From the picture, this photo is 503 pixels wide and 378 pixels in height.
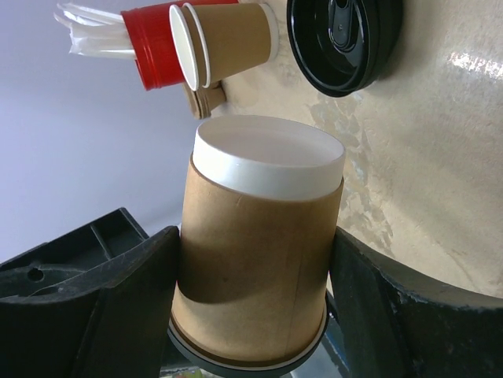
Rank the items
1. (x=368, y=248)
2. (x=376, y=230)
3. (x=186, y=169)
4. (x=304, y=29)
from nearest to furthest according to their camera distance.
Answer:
(x=368, y=248), (x=304, y=29), (x=376, y=230), (x=186, y=169)

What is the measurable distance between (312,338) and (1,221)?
0.941m

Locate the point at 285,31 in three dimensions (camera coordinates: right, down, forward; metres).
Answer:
(0.030, -0.176, 0.334)

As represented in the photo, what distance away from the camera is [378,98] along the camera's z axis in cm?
23.9

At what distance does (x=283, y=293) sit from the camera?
0.397 feet

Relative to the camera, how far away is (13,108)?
0.662 m

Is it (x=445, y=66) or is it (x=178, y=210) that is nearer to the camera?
(x=445, y=66)

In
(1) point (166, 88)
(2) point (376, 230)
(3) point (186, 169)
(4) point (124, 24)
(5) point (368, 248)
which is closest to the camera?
(5) point (368, 248)

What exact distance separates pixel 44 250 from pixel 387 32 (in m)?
0.257

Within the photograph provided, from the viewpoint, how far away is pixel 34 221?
0.823 meters

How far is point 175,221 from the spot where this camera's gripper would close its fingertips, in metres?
0.930

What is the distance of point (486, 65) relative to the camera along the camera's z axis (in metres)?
0.159

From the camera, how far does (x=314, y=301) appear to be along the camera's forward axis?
0.133 m

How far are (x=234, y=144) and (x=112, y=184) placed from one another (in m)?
0.849

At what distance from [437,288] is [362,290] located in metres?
0.023

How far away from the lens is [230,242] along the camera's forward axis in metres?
0.112

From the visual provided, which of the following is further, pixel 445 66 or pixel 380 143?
pixel 380 143

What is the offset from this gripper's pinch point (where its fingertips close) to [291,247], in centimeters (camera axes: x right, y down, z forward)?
(1.4, 0.2, -3.6)

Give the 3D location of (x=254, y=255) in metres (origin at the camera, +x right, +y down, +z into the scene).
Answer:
(-0.001, 0.023, 0.113)

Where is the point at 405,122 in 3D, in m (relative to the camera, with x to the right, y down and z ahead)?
(0.107, -0.051, 0.222)

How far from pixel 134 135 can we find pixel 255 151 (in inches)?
30.70

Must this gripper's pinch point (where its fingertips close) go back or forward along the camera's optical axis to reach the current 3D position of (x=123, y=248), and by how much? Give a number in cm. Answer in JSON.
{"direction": "forward", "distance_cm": 5.7}

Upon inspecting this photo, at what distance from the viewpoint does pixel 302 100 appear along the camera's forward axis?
349 millimetres

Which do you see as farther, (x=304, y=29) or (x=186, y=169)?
(x=186, y=169)

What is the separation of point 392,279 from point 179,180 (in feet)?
2.997

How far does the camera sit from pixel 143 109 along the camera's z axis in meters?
0.773

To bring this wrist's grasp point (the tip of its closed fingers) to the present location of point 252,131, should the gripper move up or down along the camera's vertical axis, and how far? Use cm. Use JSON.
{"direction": "up", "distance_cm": 4.3}
